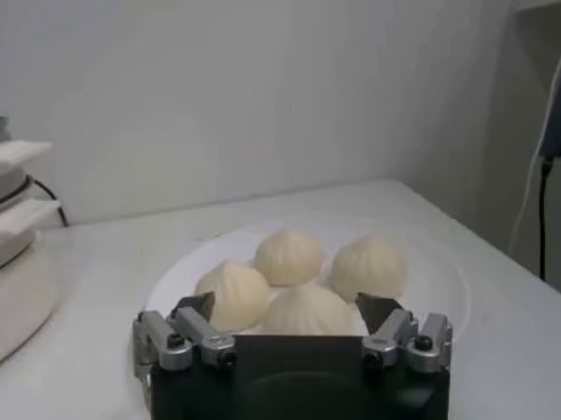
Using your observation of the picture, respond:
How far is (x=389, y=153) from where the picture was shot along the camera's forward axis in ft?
2.315

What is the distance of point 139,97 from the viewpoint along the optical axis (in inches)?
24.06

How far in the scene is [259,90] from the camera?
0.630 metres

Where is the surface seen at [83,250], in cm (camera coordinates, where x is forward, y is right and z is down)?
(56.3, -30.2, 6.2)

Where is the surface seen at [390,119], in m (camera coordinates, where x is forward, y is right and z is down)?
(0.680, 0.197, -0.164)

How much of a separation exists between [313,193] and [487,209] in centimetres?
36.9

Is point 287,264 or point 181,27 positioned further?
point 181,27

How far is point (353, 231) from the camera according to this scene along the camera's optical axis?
0.520 meters

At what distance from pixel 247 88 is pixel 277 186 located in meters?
0.184

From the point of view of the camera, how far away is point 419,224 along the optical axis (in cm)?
57.5

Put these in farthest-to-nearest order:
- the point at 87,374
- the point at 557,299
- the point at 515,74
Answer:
the point at 515,74
the point at 557,299
the point at 87,374

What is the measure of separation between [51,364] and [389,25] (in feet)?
2.153

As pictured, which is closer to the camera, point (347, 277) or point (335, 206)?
point (347, 277)

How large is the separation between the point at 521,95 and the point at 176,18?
2.037 ft

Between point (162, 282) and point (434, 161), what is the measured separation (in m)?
0.556

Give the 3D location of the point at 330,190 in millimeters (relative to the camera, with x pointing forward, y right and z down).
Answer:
(722, 96, -38)

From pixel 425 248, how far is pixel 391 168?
28.3 centimetres

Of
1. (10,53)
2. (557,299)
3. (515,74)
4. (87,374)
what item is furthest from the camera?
(515,74)

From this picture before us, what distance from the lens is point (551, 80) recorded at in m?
0.693

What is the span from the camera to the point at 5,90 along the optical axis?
1.946ft

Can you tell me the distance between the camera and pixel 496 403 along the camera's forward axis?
11.05 inches

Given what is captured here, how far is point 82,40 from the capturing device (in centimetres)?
57.3

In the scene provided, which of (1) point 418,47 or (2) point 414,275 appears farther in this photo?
(1) point 418,47
